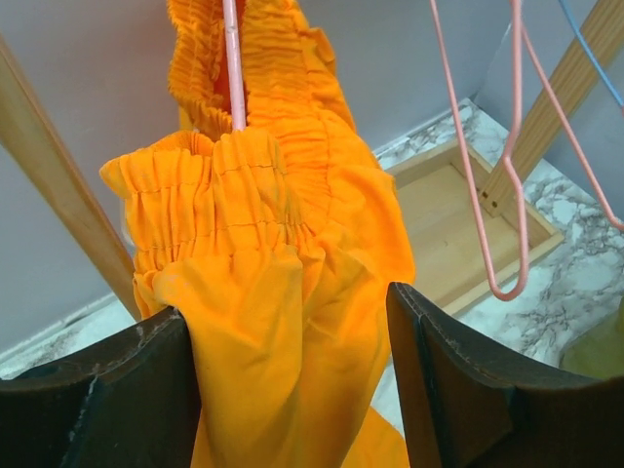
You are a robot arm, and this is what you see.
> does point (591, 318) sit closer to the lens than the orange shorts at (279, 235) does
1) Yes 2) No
2
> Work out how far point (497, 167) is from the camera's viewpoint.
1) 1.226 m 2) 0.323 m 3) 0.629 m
3
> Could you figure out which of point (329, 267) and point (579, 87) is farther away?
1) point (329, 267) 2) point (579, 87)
2
